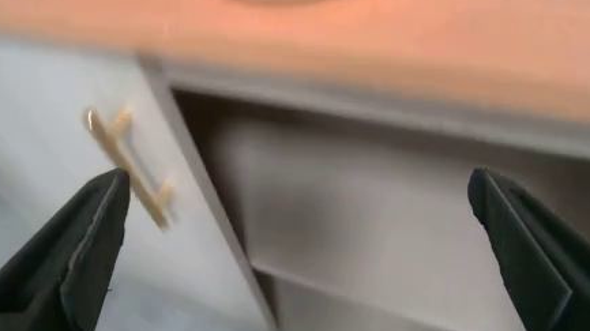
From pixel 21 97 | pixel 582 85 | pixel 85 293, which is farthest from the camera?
pixel 21 97

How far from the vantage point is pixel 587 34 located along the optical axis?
0.583 feet

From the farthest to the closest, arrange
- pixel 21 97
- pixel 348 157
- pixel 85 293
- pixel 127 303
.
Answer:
1. pixel 127 303
2. pixel 348 157
3. pixel 21 97
4. pixel 85 293

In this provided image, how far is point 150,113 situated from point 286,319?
0.489 m

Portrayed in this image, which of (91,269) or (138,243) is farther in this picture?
(138,243)

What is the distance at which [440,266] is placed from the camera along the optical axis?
0.467 metres

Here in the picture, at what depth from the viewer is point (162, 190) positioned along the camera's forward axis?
1.391ft

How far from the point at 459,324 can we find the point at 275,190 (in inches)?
9.79

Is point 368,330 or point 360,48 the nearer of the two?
point 360,48

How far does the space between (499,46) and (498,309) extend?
1.110 ft

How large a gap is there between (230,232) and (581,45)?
15.00 inches

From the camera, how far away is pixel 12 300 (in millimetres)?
81

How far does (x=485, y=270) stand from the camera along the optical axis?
461 millimetres

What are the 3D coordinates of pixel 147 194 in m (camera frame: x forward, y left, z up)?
(0.408, 0.138, -0.027)

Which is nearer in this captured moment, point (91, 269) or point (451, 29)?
point (91, 269)

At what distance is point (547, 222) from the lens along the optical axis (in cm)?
10.1

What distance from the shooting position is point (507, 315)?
432 mm

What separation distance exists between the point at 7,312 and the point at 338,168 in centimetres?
48.9

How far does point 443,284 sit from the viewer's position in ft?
1.489

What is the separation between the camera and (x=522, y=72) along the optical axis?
0.167 metres

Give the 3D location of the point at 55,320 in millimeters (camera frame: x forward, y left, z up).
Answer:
(81, 46, -30)

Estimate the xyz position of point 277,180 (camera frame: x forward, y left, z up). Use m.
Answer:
(0.556, 0.024, -0.019)

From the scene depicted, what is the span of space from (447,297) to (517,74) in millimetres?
331
